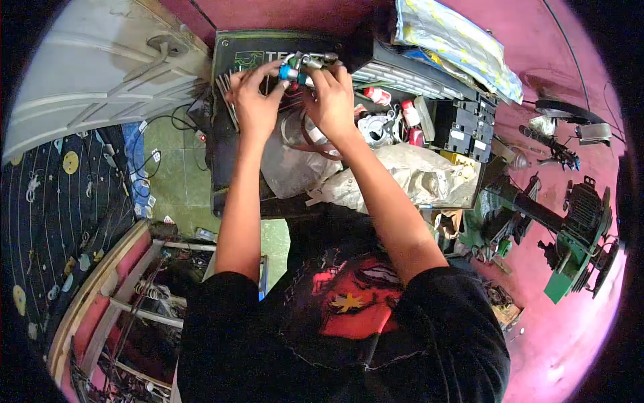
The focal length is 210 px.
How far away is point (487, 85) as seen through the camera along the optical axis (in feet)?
0.819

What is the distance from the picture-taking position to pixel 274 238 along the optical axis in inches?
57.98

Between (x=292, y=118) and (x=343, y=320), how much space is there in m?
0.443

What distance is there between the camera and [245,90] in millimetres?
275

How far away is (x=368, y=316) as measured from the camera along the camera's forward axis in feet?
0.718

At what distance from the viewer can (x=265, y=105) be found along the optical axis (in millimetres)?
302

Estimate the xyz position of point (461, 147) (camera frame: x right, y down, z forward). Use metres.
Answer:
(0.455, -0.172, 0.513)

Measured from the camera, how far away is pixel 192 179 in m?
1.193

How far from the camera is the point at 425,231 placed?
301 mm

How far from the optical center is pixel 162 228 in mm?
1190

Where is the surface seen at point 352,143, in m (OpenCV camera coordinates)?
(0.061, -0.098, 0.334)

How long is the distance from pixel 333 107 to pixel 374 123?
0.691 ft

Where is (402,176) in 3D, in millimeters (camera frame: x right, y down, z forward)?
(235, -71, 531)

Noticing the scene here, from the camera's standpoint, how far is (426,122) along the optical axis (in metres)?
0.493
